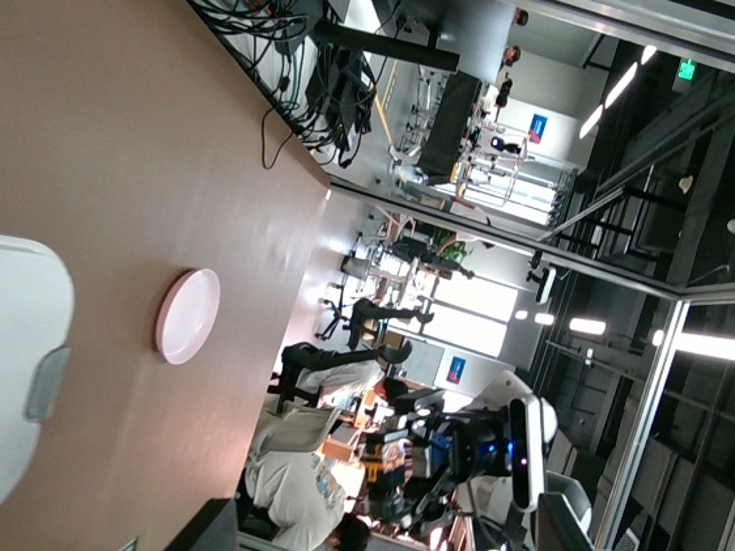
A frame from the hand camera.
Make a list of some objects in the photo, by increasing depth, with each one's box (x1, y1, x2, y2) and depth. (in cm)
1. white plastic object: [0, 236, 73, 504]; 37.9 cm
2. pink plate: [156, 268, 220, 364]; 91.5 cm

